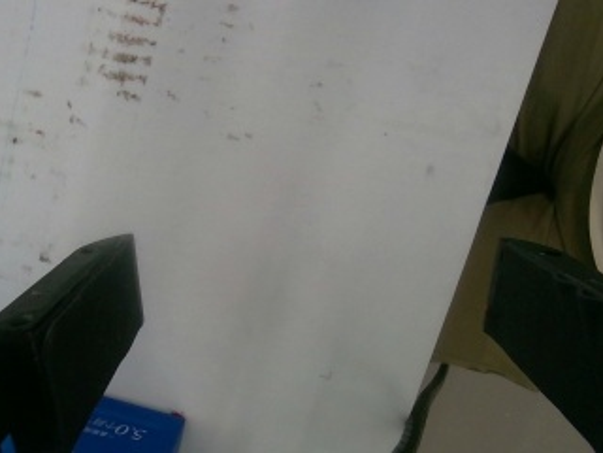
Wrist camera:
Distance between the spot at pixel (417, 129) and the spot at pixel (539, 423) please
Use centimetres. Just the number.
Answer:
103.6
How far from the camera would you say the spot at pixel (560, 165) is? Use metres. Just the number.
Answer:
0.418
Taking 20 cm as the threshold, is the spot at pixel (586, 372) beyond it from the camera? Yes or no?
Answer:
No.
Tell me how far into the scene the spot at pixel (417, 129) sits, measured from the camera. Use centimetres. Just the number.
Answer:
26.0
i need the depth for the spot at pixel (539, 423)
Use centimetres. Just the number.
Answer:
100.4
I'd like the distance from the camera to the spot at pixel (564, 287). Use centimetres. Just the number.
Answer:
7.4
